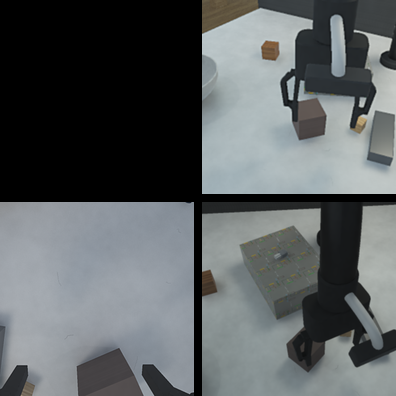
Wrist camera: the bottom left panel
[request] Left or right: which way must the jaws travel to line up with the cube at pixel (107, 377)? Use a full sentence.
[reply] From the hand's current position, the cube at pixel (107, 377) is to the right.
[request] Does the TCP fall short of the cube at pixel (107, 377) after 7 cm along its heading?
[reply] no
